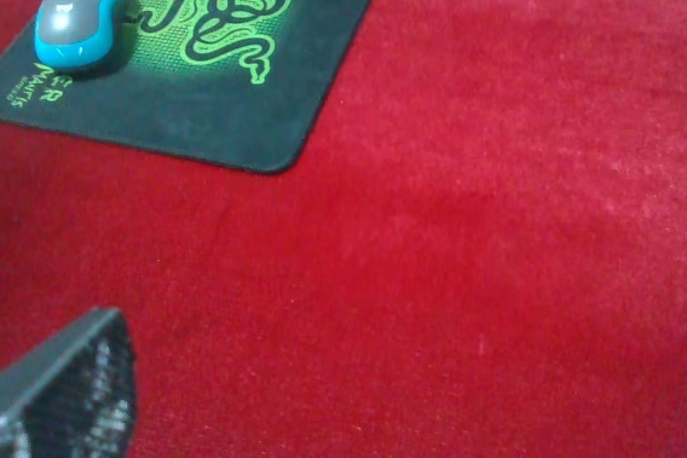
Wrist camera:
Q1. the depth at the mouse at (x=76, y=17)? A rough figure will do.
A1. ~46 cm

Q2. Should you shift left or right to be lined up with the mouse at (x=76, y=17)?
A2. left

